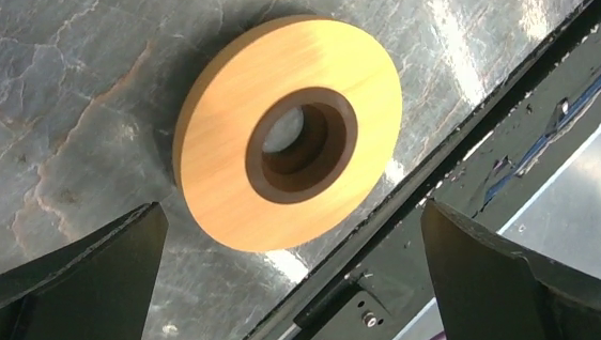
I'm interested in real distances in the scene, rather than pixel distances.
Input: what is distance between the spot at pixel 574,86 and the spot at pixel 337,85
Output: 261 millimetres
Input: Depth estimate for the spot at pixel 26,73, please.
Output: 166 millimetres
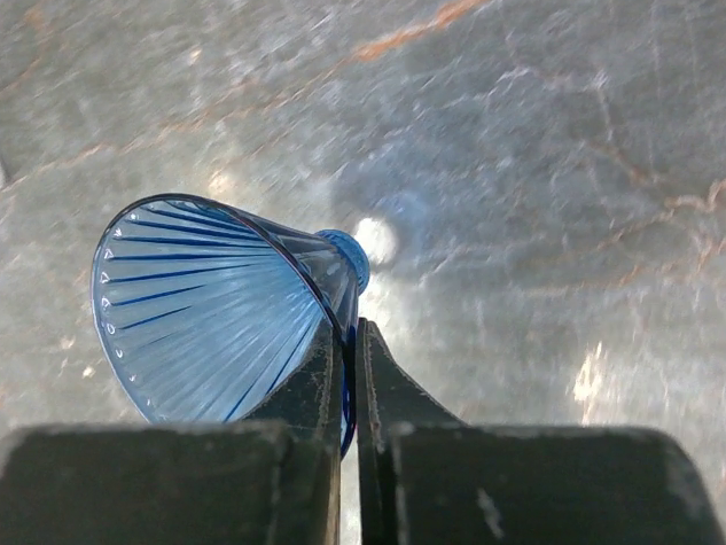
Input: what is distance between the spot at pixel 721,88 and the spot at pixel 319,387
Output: 155 millimetres
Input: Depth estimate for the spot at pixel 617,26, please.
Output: 159 millimetres
